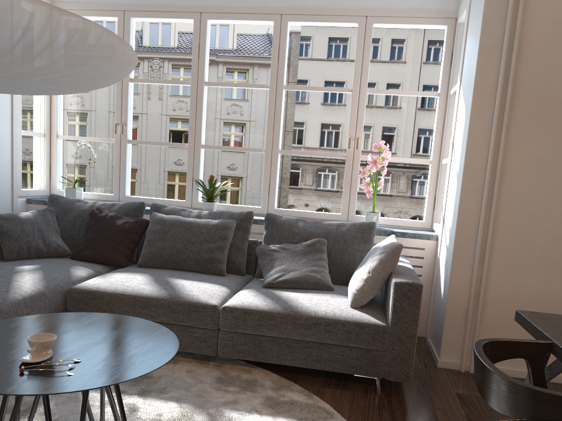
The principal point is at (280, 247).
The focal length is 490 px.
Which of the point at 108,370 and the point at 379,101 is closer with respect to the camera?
the point at 108,370

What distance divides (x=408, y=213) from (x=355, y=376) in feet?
178

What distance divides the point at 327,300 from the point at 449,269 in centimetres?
84

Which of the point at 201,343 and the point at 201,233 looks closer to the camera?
the point at 201,343

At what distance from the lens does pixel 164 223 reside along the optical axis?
3.56 metres

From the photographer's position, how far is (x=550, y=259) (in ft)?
9.79

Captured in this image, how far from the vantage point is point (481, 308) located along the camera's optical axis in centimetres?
305

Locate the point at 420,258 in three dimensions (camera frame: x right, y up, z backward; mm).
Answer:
(1094, -91, -3816)

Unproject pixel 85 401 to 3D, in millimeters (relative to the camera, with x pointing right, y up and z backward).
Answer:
(-687, -545, -1709)

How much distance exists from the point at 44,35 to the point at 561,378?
331 centimetres

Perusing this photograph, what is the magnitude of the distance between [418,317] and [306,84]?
58635mm

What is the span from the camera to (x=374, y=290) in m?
2.82

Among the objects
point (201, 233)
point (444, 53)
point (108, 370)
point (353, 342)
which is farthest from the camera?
point (444, 53)

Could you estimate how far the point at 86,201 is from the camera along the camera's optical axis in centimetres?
388

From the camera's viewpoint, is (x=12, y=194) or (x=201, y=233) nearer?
(x=201, y=233)

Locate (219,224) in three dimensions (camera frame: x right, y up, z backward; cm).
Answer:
(-44, 16, -352)

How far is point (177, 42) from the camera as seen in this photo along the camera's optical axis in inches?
2331

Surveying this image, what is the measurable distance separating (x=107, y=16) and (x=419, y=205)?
5324 centimetres

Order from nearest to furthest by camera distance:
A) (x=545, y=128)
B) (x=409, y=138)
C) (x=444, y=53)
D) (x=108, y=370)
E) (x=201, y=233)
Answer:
1. (x=108, y=370)
2. (x=545, y=128)
3. (x=201, y=233)
4. (x=444, y=53)
5. (x=409, y=138)

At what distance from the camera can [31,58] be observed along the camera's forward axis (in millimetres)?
1682

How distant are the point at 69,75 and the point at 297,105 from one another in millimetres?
58879

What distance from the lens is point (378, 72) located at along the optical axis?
55.0m

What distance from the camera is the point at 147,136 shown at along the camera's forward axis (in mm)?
61509
